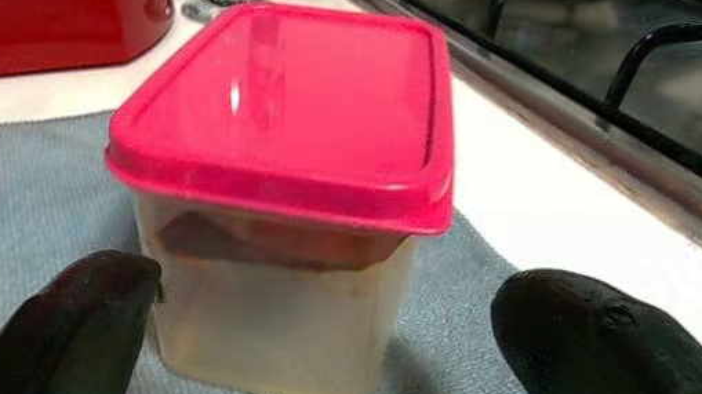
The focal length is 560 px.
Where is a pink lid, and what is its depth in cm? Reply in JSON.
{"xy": [331, 84], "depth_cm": 12.6}
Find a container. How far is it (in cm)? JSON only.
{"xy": [284, 168], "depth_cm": 9.4}
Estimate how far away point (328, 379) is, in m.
0.12
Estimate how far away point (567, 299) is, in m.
0.08
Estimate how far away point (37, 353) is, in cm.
6.4
